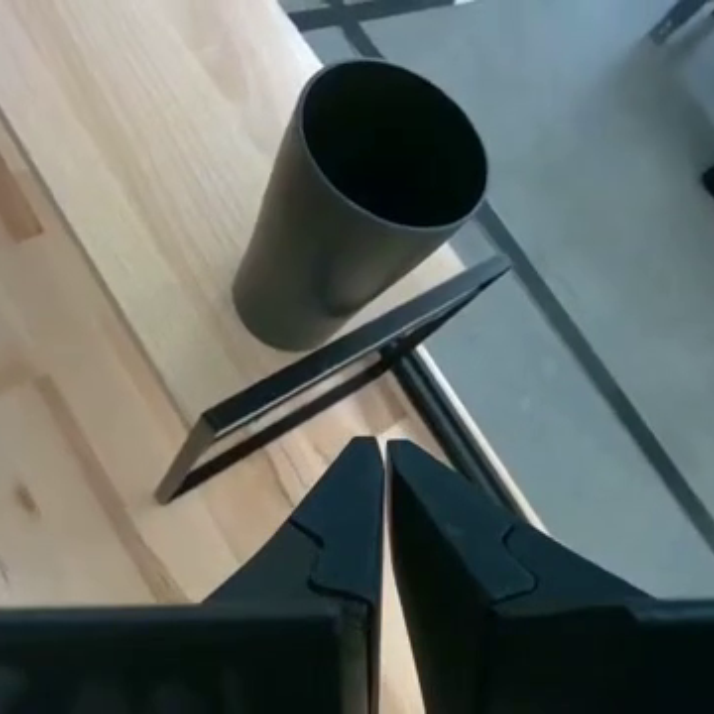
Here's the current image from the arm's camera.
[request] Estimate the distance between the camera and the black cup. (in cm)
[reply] Estimated at 27.5cm.
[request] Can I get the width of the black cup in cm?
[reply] Best guess: 6.6cm.
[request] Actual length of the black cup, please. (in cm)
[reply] I'd say 13.4cm.
